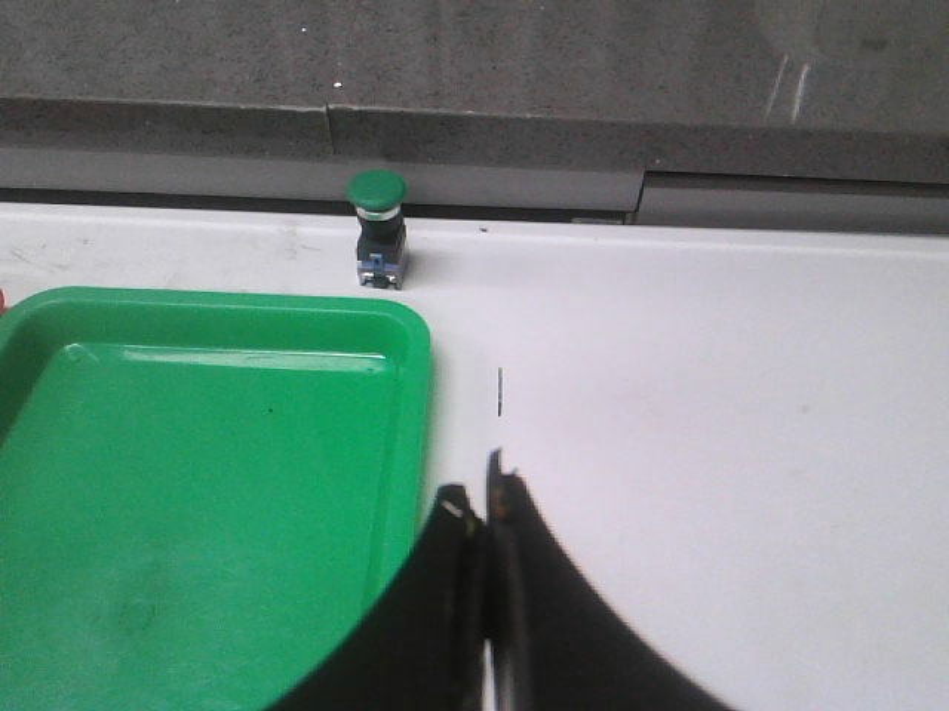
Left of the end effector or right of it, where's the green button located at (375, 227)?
left
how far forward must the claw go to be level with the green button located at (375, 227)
372 mm forward.
